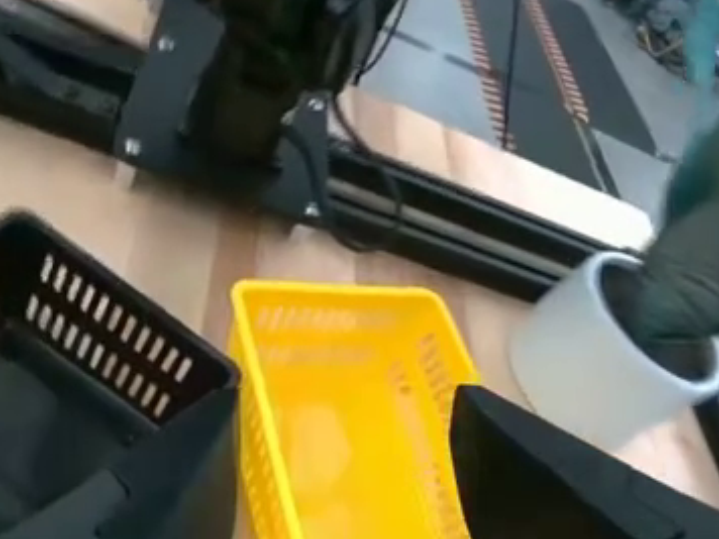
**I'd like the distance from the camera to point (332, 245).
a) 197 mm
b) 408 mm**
b

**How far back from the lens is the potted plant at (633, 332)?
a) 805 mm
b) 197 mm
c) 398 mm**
c

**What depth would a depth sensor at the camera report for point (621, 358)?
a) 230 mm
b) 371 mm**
b

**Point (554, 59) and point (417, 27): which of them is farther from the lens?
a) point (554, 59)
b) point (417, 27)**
a

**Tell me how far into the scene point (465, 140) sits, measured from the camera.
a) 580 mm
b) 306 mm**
a

